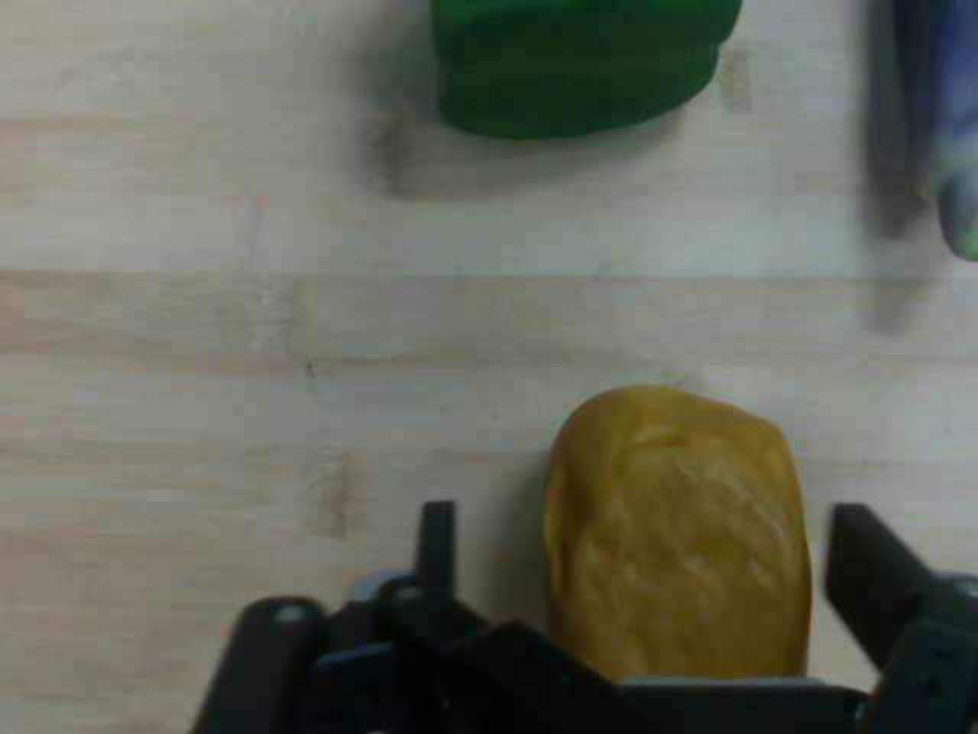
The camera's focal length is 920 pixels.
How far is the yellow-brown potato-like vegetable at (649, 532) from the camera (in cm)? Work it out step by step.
Actual size ≈ 5.2 cm
Edge pixels: (543, 534), (804, 530)
Size in pixels = √((804 − 543)² + (534 − 530)²) = 261 px
Depth = focal length × actual size / size in pixels = 920 × 5.2 / 261 = 18.3 cm
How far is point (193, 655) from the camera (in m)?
0.232
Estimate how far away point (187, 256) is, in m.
0.255
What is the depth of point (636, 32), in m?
0.212
